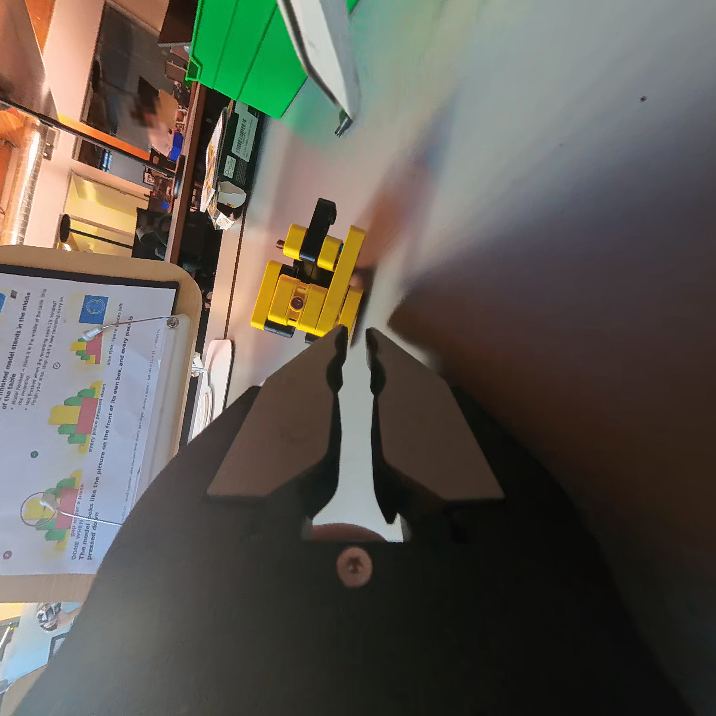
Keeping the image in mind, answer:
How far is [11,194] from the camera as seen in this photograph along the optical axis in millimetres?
4682

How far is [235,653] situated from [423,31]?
262mm

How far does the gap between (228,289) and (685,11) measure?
1.627 ft

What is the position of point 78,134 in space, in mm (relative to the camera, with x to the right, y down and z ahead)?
(-1456, -1165, 1563)

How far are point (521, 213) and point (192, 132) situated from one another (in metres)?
2.023

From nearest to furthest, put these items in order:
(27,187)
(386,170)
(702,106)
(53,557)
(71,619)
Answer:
1. (702,106)
2. (386,170)
3. (53,557)
4. (71,619)
5. (27,187)

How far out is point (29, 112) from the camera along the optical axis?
142.5cm

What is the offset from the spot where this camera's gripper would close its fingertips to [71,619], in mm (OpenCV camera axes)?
(-887, 825, 778)

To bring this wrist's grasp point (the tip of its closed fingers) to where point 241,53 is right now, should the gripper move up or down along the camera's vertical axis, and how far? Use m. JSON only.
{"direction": "up", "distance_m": 0.285}

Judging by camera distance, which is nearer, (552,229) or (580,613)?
(580,613)

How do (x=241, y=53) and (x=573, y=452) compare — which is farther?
(x=241, y=53)

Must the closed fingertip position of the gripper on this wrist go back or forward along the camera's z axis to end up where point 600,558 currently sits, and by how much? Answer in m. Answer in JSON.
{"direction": "back", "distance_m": 0.098}

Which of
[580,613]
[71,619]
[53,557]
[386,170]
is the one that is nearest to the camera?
[580,613]

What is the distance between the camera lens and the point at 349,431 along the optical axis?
0.166 m

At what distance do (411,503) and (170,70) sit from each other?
6.831 m

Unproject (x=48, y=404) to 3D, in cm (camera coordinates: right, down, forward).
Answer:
(-30.7, 4.6, 29.8)

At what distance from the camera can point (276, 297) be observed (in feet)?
0.498

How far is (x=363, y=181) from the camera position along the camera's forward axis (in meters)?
0.195

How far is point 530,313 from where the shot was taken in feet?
0.322

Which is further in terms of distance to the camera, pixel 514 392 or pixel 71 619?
pixel 71 619

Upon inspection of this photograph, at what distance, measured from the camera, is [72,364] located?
12.13 inches

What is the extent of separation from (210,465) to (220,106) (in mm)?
2228

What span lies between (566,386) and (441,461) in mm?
46

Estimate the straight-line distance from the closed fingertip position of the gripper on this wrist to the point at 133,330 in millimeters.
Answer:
292

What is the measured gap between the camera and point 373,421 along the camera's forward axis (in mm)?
83

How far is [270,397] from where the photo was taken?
9.1cm

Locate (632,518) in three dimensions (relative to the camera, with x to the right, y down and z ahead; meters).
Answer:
(0.065, 0.038, 0.072)
